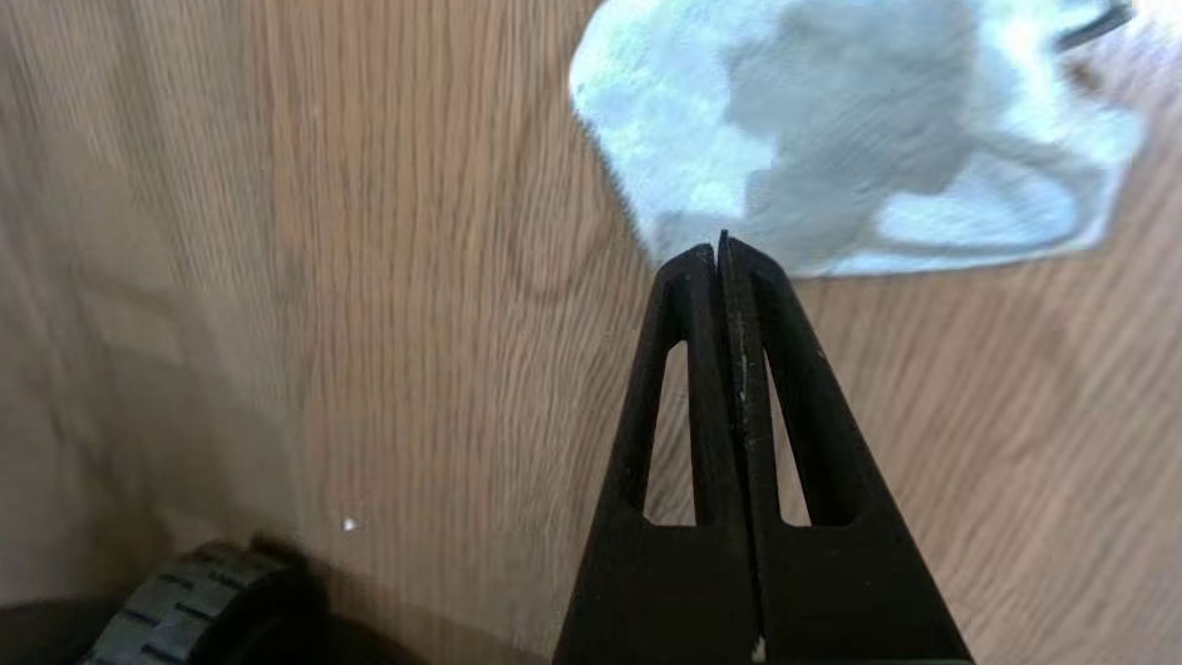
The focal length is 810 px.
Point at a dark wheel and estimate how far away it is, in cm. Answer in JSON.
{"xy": [195, 659], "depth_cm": 41.3}
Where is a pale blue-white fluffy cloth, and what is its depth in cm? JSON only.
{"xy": [831, 103], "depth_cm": 24.9}
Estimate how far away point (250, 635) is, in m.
0.447
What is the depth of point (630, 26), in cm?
26.8
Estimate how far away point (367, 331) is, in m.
0.402
